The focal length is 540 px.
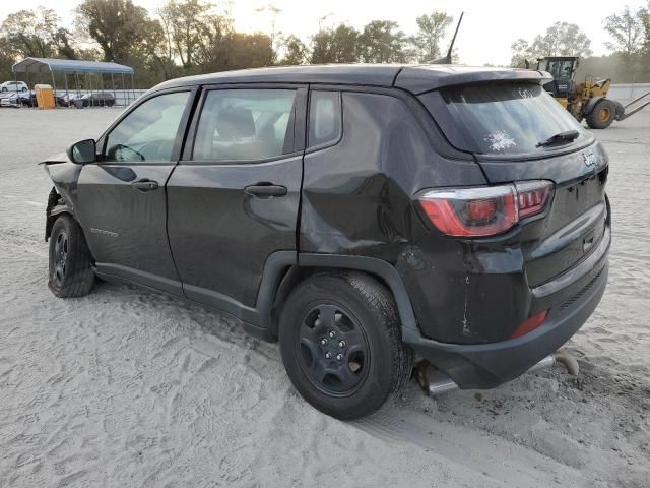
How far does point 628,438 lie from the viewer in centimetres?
261

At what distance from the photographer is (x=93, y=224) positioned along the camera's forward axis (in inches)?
156

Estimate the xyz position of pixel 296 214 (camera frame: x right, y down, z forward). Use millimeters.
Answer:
(-143, -148, 2656)

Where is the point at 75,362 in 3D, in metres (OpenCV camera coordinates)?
(-1.55, 0.74, 3.34)

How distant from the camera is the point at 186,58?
200ft

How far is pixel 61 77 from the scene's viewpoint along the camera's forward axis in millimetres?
42406

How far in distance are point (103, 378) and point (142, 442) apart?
0.72 meters

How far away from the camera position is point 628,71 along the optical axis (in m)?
56.2

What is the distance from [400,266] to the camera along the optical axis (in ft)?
7.80

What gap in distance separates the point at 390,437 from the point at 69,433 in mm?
1594

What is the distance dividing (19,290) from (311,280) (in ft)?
10.1

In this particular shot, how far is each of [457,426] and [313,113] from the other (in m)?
1.75

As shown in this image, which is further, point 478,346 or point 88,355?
point 88,355

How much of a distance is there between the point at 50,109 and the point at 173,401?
36.0 meters

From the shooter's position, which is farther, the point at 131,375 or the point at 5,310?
the point at 5,310

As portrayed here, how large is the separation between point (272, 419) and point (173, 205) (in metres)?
1.41

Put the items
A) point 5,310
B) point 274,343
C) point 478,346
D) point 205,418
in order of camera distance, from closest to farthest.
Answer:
point 478,346, point 205,418, point 274,343, point 5,310

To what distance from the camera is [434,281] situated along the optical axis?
2287 millimetres

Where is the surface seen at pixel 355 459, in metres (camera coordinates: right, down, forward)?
(0.14, 1.00, 2.49)

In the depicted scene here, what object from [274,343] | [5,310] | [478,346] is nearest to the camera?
[478,346]

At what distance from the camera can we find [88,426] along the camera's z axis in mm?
2723

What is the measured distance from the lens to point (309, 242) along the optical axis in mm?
2629

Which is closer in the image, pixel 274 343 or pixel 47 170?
pixel 274 343
